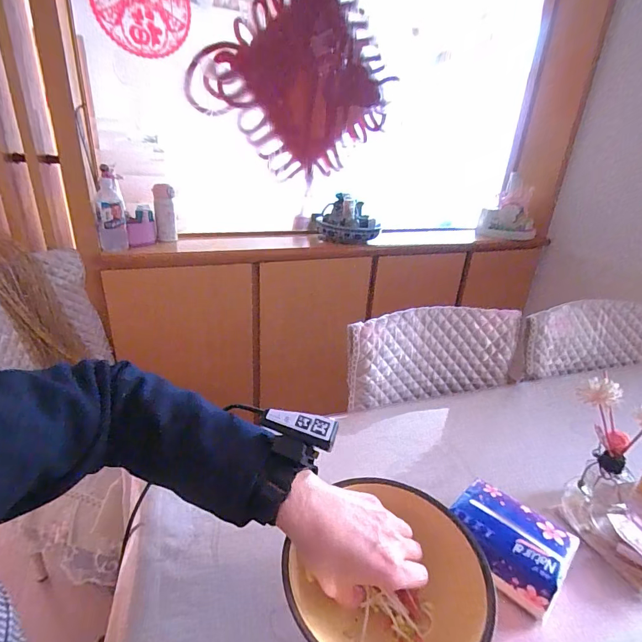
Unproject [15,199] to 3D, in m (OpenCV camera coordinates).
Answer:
(-0.807, -0.321, 1.012)

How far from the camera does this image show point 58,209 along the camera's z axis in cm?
104.6

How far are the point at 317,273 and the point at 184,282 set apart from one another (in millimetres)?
448

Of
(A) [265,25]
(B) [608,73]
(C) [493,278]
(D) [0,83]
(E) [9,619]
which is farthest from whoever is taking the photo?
(C) [493,278]

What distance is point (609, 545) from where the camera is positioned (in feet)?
1.46

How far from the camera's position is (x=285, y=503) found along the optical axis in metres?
0.33

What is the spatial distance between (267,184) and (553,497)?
1333 mm

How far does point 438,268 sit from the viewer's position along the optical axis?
5.033 ft

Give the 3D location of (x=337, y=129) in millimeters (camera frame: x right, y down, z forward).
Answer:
(70, -797, 1593)

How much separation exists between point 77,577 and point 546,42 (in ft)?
6.92

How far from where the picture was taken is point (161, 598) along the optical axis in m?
0.38

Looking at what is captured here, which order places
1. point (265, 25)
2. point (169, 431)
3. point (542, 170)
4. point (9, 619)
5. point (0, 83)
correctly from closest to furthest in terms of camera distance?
1. point (9, 619)
2. point (169, 431)
3. point (0, 83)
4. point (265, 25)
5. point (542, 170)

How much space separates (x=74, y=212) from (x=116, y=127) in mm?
370

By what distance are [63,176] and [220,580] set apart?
1087 mm

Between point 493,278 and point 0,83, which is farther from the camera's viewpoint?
point 493,278

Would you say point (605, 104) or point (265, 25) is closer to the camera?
point (265, 25)

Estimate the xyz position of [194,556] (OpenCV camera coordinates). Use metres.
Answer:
(-0.139, 0.260, 0.422)

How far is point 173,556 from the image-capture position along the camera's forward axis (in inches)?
16.59

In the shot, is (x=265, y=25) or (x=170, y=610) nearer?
(x=170, y=610)

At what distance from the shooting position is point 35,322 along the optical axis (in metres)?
0.95

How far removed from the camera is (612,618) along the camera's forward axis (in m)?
0.40

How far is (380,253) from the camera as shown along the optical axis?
147.6cm

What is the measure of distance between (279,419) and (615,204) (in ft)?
5.80
